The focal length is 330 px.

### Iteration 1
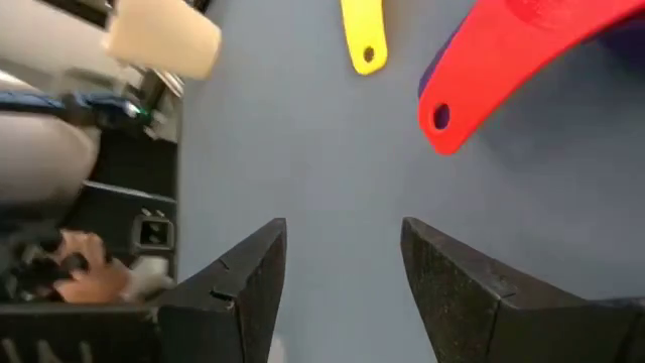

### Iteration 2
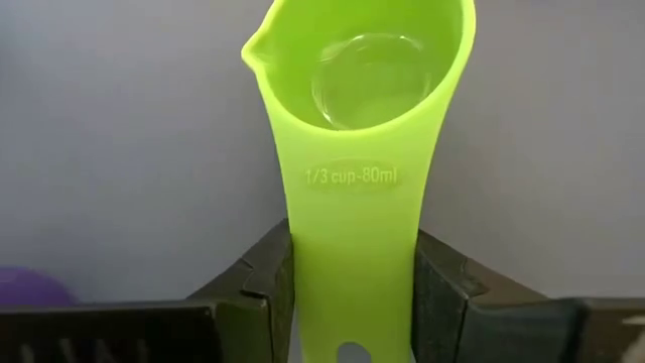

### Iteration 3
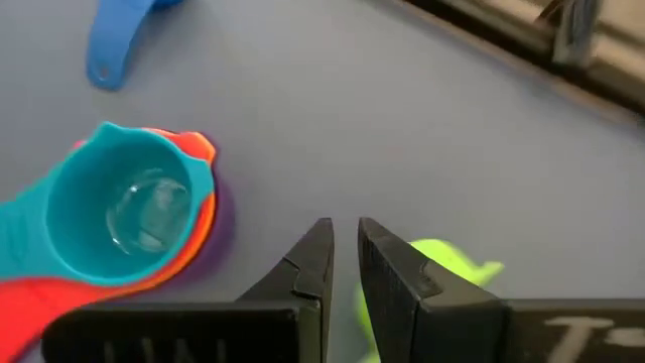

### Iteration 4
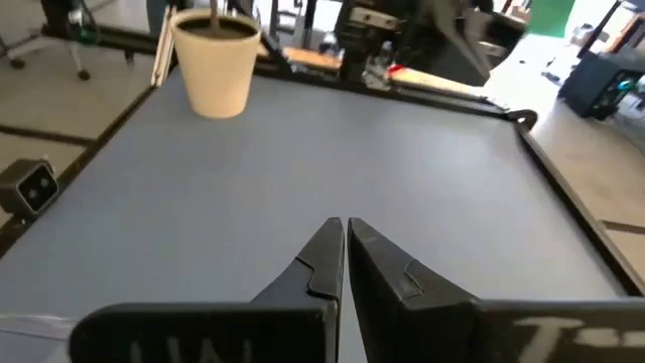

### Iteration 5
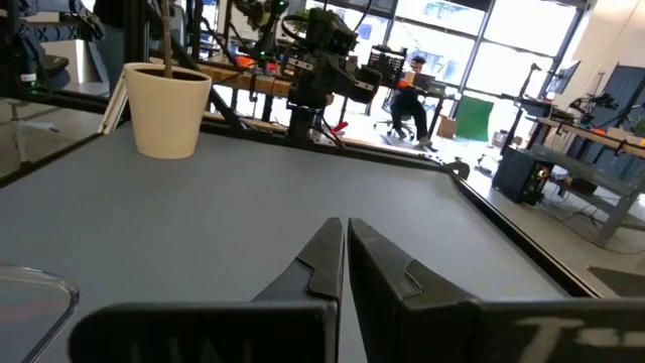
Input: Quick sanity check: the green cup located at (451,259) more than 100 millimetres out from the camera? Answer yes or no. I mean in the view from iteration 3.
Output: Yes
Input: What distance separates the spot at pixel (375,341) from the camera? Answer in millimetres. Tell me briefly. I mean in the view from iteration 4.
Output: Roughly 78 millimetres from the viewpoint.
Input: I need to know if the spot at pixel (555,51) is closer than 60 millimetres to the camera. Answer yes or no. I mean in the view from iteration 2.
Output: No
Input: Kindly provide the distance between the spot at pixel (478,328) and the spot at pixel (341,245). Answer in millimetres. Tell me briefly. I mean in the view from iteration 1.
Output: Just about 155 millimetres.
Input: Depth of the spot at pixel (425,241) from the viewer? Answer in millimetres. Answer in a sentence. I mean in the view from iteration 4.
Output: The depth is 431 millimetres.
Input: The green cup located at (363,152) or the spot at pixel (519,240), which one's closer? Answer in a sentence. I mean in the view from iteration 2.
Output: The green cup located at (363,152) is in front.
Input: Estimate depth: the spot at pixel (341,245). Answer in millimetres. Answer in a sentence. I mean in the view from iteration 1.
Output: It's roughly 221 millimetres from the lens.
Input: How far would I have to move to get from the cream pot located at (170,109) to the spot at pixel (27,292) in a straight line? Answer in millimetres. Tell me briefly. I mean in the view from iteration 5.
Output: 336 millimetres or so.
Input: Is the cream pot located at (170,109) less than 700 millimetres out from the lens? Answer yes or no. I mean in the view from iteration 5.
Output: Yes
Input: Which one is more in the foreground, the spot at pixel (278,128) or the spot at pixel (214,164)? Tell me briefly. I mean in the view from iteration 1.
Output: Looks like the spot at pixel (278,128).
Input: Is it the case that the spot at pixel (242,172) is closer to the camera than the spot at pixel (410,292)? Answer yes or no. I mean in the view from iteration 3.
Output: No
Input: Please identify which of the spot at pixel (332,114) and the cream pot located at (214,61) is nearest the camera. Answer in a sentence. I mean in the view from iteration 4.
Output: The cream pot located at (214,61) is in front.
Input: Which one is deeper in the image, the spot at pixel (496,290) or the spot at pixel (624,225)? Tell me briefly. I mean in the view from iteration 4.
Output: The spot at pixel (624,225), I'd say.
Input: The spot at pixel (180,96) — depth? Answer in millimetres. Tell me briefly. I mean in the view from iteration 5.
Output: Approximately 519 millimetres.
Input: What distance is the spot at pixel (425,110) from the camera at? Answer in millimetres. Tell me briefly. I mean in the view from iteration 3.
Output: Around 230 millimetres.
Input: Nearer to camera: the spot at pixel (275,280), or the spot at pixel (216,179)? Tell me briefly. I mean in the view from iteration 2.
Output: Going with the spot at pixel (275,280).
